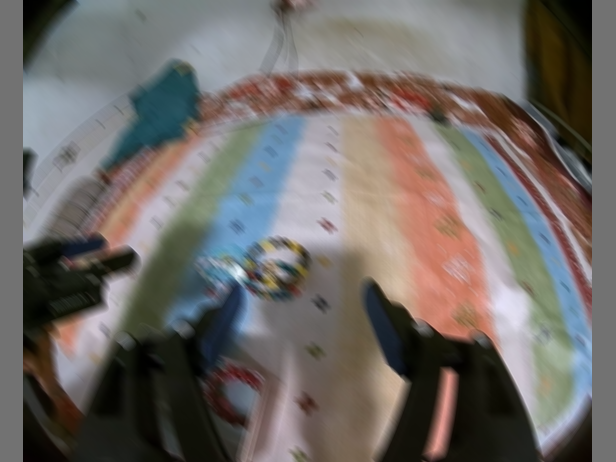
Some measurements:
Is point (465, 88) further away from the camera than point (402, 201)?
Yes.
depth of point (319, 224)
12.5 inches.
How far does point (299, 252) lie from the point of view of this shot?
11.4 inches.
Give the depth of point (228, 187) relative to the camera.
16.2 inches.
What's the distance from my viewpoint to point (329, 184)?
14.7 inches.
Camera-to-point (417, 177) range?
14.5 inches.
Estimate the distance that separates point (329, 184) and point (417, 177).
6.7 inches.
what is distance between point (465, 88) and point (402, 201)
34.2 inches.
